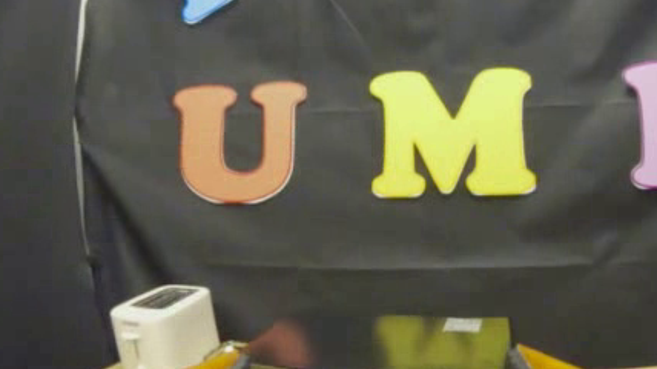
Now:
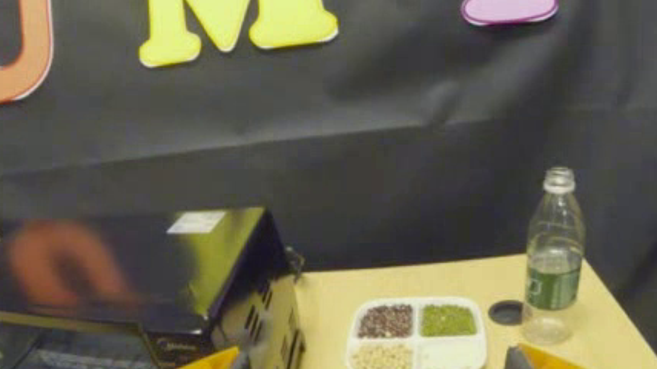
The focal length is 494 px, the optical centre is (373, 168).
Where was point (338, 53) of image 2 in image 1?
[532, 202]
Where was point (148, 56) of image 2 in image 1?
[379, 188]
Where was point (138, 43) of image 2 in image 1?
[372, 176]
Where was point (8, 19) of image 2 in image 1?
[250, 132]
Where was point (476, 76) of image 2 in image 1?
[636, 228]
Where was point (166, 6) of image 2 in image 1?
[399, 149]
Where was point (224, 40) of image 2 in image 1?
[445, 184]
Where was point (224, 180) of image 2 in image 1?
[431, 294]
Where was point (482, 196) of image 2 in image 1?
[633, 319]
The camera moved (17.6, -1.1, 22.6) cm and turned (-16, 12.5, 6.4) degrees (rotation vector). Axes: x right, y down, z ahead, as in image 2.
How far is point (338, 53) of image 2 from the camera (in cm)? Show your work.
Match in image 1: (532, 202)
Lens distortion: too large to triangulate
Depth by eye ≈ 81.5 cm
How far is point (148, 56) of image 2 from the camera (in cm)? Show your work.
Match in image 1: (379, 188)
Lens distortion: too large to triangulate
Depth by eye ≈ 80.5 cm
